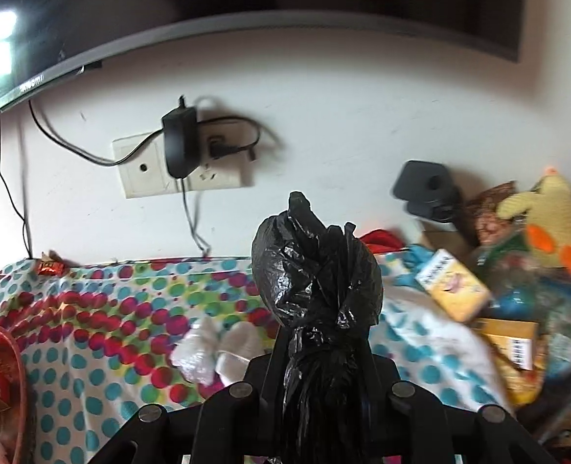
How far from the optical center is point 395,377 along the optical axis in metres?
0.09

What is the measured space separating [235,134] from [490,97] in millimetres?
334

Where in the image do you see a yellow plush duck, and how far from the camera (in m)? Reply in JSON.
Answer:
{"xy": [553, 222], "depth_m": 0.267}

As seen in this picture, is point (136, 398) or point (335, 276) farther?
point (136, 398)

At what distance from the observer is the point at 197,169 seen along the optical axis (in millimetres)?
363

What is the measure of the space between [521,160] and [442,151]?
6.01 inches

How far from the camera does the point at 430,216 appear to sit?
34.4cm

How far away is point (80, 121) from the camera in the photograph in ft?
1.05

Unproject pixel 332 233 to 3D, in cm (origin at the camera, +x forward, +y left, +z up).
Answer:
(12.2, -1.9, -0.1)

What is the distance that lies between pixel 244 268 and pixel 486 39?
0.41 metres

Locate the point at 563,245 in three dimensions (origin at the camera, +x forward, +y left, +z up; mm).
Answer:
(251, -336, -9)

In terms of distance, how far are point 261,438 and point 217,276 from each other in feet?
1.20

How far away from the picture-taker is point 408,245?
1.462 feet

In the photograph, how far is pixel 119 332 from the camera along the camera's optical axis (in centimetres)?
34.4

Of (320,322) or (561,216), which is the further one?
(561,216)

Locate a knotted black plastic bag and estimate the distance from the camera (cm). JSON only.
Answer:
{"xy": [318, 276], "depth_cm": 11.0}

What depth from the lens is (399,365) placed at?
0.29 m

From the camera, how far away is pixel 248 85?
31.3 cm

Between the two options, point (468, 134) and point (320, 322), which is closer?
point (320, 322)

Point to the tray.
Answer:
(22, 394)
